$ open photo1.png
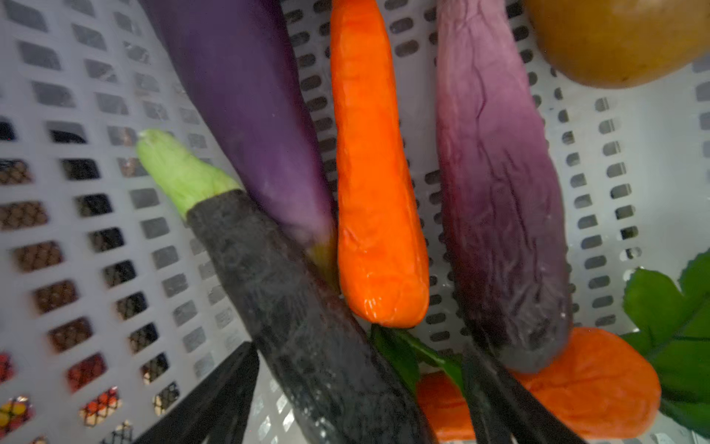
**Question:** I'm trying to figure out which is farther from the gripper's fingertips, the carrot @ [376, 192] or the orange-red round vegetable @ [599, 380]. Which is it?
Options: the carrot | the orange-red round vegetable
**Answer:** the orange-red round vegetable

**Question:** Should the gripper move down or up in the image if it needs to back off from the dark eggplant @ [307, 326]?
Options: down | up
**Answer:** down

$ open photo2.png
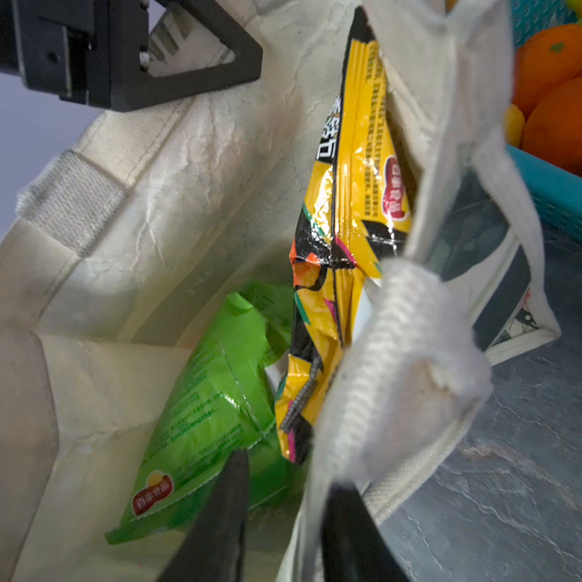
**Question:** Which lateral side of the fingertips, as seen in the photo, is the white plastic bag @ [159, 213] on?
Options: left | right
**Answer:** left

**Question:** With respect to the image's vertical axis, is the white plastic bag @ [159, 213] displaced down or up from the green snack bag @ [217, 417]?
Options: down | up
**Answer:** up

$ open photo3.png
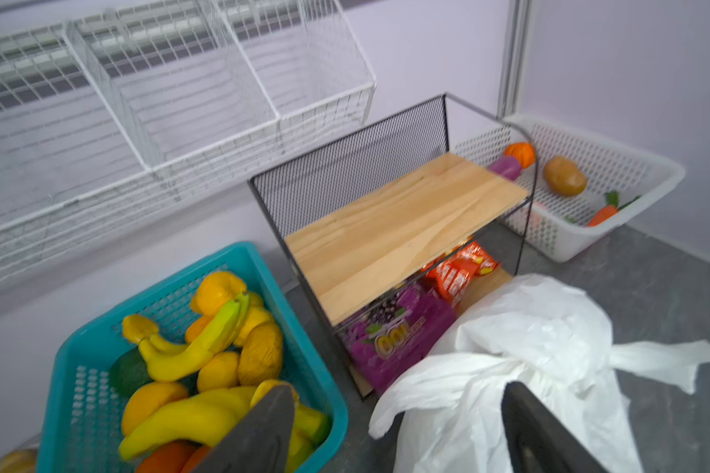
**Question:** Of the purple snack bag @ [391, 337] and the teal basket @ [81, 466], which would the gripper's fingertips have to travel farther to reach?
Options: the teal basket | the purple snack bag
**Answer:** the teal basket

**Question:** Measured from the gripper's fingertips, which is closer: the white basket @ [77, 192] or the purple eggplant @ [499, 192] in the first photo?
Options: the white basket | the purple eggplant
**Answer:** the purple eggplant

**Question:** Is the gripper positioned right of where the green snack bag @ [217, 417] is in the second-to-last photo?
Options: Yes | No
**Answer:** Yes

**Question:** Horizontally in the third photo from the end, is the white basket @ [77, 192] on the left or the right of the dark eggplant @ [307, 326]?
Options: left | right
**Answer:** left

